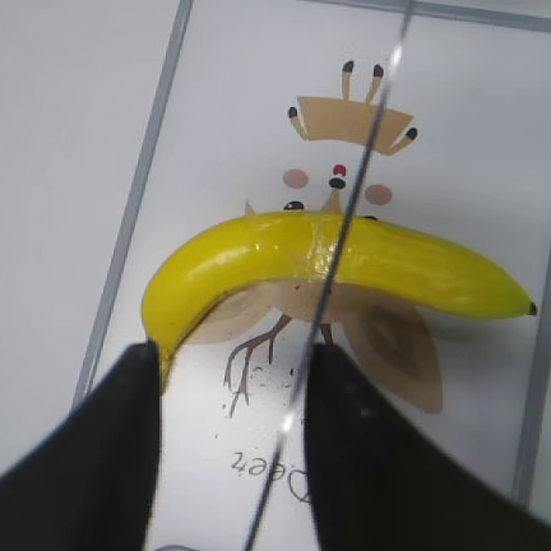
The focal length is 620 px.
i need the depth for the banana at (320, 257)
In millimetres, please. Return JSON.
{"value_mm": 292}
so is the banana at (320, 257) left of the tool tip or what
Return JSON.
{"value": false}
